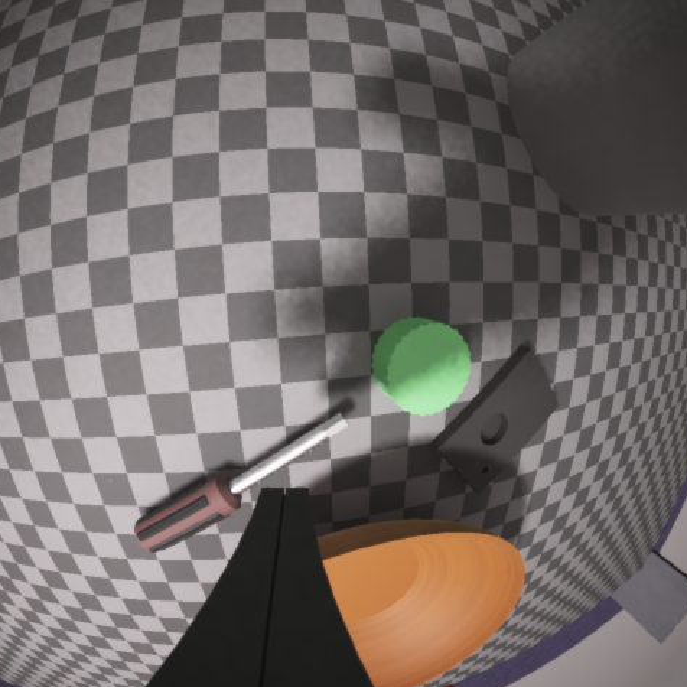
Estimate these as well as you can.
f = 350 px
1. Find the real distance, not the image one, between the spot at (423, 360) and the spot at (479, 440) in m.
0.065 meters
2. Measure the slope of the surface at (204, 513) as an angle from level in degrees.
7 deg
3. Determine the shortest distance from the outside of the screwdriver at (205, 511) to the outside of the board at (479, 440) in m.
0.050 meters
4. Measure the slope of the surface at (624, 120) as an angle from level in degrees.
89 deg
